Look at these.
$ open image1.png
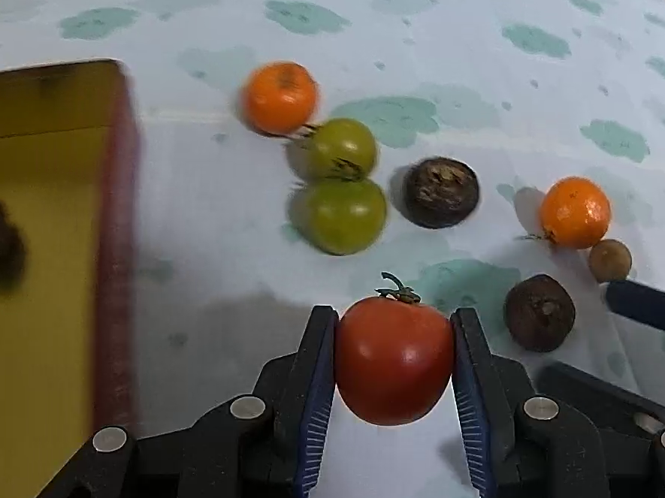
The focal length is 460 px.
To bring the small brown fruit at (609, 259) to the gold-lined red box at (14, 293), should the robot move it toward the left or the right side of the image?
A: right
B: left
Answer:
B
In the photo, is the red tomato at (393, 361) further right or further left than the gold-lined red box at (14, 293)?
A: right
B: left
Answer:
A
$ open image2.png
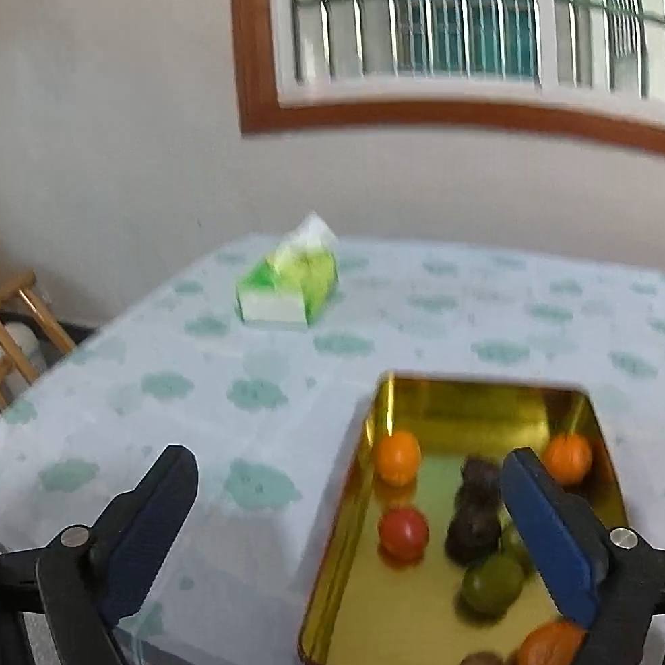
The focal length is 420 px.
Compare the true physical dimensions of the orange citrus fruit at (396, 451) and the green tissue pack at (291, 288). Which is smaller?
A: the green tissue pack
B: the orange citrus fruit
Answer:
B
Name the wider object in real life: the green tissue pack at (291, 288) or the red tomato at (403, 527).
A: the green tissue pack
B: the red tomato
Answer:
A
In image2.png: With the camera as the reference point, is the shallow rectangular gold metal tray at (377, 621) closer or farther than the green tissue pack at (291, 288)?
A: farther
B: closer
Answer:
B
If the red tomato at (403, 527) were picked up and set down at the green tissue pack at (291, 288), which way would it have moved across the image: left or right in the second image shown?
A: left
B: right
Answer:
A
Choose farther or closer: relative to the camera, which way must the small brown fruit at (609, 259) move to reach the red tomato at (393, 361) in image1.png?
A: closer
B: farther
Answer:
A
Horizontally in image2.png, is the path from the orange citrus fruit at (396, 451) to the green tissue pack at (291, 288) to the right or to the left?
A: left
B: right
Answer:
A
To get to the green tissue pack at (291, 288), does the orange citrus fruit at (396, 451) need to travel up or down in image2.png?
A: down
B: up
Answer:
B
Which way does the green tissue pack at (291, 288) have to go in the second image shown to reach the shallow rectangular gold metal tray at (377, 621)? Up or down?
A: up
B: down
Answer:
B
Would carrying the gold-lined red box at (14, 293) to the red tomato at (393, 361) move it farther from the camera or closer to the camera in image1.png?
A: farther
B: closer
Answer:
B
